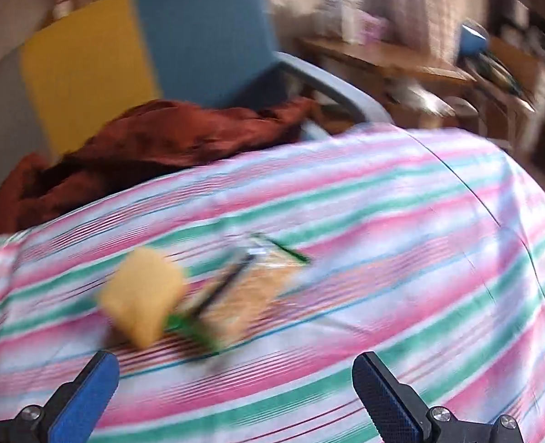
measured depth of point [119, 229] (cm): 28.9
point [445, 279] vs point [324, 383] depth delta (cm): 5.5
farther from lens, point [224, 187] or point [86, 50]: point [86, 50]
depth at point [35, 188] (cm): 41.5
